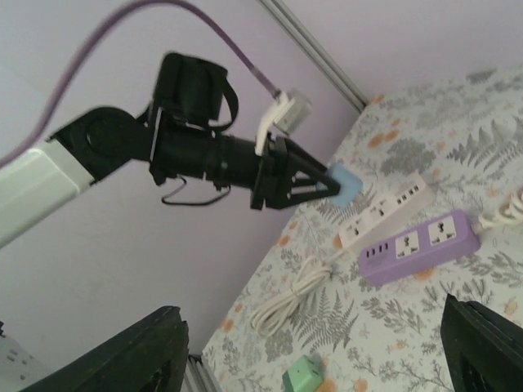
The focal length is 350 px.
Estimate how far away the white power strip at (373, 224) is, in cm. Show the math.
Real size ≈ 15.7 cm
Edges: (342, 247), (427, 186)
Apparent size = √((427 - 342)² + (247 - 186)²) = 105 px
Distance from the camera = focal length · real size / apparent size = 350 · 15.7 / 105 = 52.3 cm
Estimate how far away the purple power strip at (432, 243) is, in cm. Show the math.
Real size ≈ 15.8 cm
Edges: (360, 273), (471, 228)
Apparent size = √((471 - 360)² + (273 - 228)²) = 120 px
Distance from the camera = focal length · real size / apparent size = 350 · 15.8 / 120 = 46.1 cm
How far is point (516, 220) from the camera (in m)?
0.383
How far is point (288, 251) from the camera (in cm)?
71.6
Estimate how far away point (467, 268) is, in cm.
41.4
